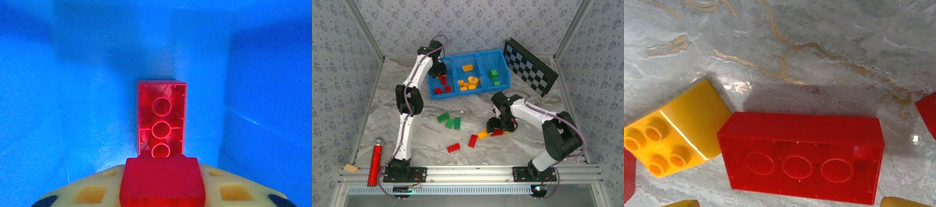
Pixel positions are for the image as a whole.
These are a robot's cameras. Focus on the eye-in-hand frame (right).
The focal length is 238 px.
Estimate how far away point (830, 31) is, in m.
0.088
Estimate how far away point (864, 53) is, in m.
0.089
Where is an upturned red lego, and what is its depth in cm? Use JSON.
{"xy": [803, 156], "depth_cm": 9.4}
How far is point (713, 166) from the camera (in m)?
0.139
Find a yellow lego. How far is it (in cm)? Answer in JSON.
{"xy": [675, 131], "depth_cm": 10.4}
